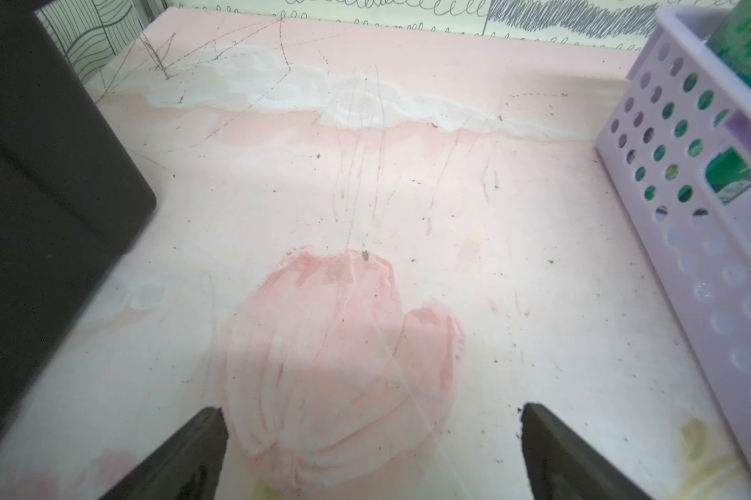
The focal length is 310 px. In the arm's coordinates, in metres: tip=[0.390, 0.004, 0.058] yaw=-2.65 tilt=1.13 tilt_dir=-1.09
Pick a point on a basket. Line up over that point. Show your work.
Basket: pixel (724, 275)
Where the gripper would land: (371, 445)
Error right in the image ≈ 0.156 m
Error up in the image ≈ 0.056 m
Image right, in the arm's axes = (cos(yaw), sin(yaw)) = (cos(-2.65), sin(-2.65)) = (-0.882, -0.472)
Image up, in the arm's axes = (-sin(yaw), cos(yaw)) = (0.472, -0.882)
Move = error right × image right + error up × image up = 0.156 × (-0.882, -0.472) + 0.056 × (0.472, -0.882) = (-0.111, -0.123) m
Target = tip + move = (0.390, 0.004) + (-0.111, -0.123) = (0.279, -0.119) m
Distance to move = √((-0.111)² + (-0.123)²) = 0.166 m
Lined up before moving (within 0.02 m)? 0.166 ≥ 0.02, so no
